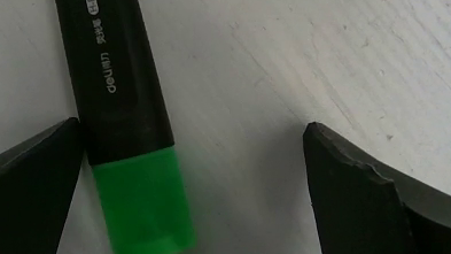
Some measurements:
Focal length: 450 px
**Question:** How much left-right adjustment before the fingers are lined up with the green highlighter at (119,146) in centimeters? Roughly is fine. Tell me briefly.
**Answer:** Estimate: 2 cm to the left.

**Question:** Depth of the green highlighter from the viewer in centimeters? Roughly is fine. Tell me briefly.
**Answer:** I'd say 14 cm.

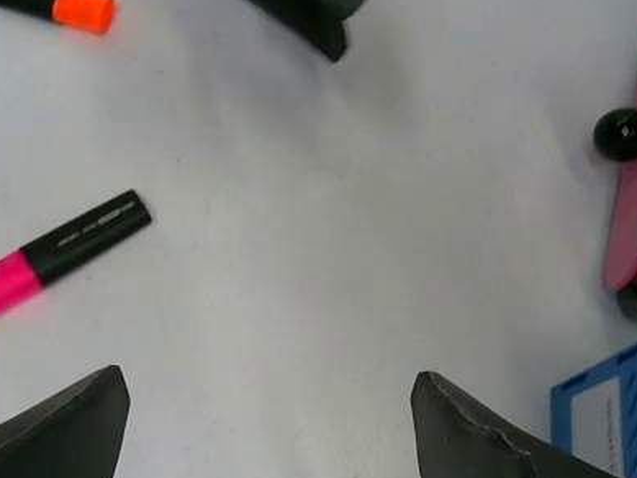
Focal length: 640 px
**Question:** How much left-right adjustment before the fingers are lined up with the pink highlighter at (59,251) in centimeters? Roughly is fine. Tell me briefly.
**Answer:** Estimate: 13 cm to the left.

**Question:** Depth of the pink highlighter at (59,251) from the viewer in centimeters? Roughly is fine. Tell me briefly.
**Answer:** I'd say 36 cm.

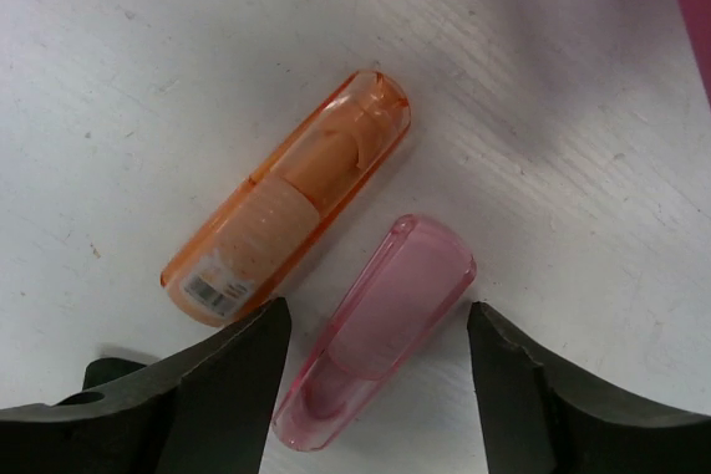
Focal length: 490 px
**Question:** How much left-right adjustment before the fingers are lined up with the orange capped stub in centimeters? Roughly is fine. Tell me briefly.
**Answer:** Estimate: 2 cm to the left.

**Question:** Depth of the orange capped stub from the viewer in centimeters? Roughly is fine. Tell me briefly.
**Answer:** I'd say 13 cm.

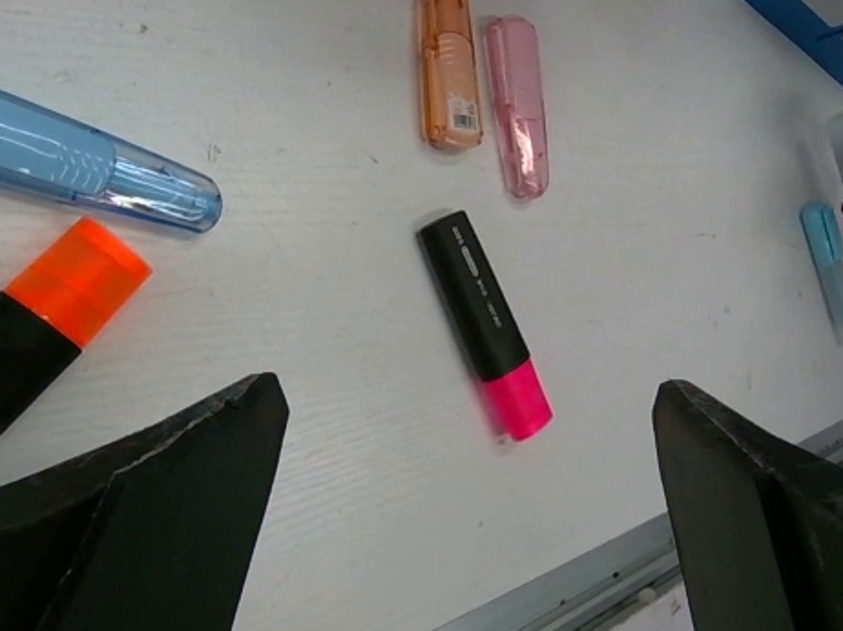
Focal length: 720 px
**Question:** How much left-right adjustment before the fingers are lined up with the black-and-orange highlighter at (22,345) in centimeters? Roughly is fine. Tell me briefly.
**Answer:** Estimate: 13 cm to the left.

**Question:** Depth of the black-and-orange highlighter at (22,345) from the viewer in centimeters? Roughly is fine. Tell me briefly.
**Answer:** I'd say 20 cm.

